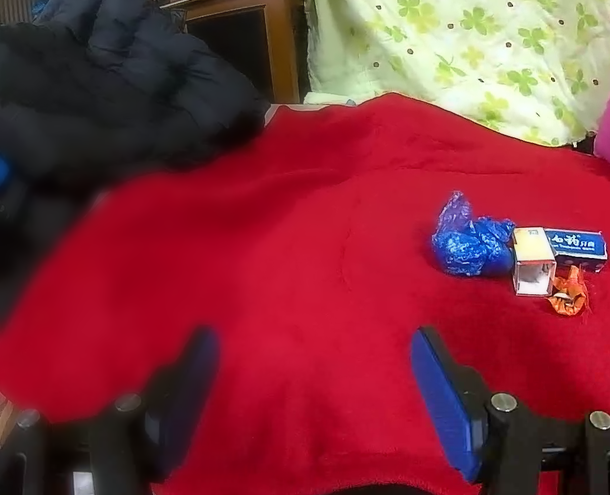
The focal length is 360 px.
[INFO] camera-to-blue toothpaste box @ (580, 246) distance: 36.0 centimetres.
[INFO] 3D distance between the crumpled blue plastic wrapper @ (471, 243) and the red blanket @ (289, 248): 23.4 centimetres.
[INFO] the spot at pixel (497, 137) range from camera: 76.5 centimetres.
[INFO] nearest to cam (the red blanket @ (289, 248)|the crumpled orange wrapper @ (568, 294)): The crumpled orange wrapper.
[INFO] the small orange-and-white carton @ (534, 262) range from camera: 34.3 centimetres.
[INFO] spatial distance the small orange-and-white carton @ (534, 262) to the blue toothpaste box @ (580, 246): 9.7 centimetres.
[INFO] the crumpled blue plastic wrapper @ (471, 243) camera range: 38.1 centimetres.
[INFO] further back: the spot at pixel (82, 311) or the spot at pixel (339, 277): The spot at pixel (339, 277).
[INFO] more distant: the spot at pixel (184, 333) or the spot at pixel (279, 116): The spot at pixel (279, 116).
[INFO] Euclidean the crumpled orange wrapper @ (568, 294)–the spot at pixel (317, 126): 56.9 centimetres.
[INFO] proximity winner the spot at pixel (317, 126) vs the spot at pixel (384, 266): The spot at pixel (384, 266).
